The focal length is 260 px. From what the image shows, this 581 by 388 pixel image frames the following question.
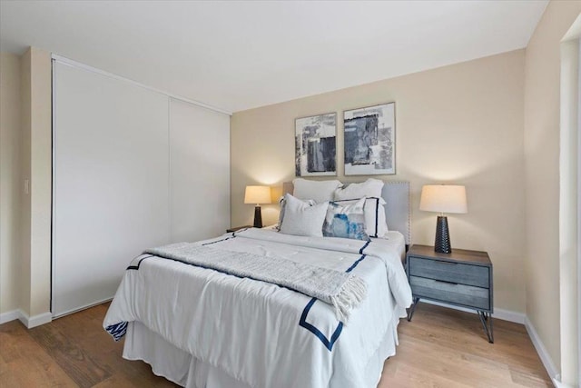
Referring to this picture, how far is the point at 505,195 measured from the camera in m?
2.33

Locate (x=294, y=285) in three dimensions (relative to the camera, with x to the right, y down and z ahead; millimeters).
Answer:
(19, 434, 1239)

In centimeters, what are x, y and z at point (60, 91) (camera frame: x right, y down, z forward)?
(-213, -95, 242)

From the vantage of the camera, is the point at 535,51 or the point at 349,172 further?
the point at 349,172

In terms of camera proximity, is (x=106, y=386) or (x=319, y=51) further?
(x=319, y=51)

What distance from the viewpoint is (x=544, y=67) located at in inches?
71.4

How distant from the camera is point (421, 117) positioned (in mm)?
2688

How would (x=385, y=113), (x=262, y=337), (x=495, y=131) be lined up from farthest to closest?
1. (x=385, y=113)
2. (x=495, y=131)
3. (x=262, y=337)

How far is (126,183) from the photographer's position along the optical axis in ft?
9.58

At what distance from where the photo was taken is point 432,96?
2635mm

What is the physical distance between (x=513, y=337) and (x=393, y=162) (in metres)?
1.78

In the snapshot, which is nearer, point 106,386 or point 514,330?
point 106,386

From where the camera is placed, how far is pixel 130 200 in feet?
9.70

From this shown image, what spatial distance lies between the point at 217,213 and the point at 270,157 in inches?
46.8

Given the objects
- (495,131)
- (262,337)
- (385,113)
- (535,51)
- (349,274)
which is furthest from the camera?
(385,113)

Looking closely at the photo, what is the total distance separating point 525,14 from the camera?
183 centimetres

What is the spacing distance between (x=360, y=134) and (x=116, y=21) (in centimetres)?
241

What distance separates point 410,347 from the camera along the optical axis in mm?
1957

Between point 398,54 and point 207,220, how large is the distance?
3.13 m

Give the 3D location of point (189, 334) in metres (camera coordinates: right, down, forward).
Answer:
(-0.54, 0.74, 1.38)

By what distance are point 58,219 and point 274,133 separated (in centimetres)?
256

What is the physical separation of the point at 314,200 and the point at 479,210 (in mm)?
1564

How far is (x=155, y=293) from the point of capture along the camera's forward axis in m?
1.60
